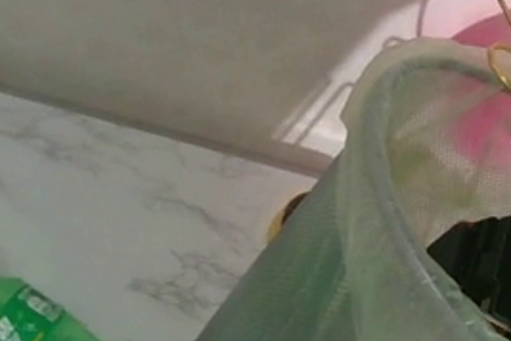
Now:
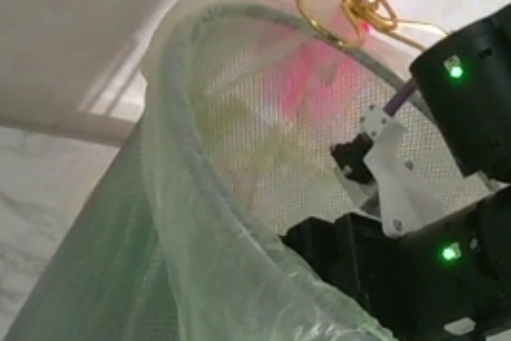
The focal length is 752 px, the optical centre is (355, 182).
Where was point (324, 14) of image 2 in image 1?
out of view
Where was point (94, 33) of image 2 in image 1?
[294, 70]
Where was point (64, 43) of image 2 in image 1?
[267, 77]
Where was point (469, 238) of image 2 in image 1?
moved
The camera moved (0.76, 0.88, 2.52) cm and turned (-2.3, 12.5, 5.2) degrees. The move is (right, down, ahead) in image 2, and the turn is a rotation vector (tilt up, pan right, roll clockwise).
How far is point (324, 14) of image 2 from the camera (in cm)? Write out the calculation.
Match in image 1: out of view, so can't triangulate
Depth ~ 47.5 cm
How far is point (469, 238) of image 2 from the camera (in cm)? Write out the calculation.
Match in image 1: it moved, so can't triangulate
Depth ~ 34.2 cm
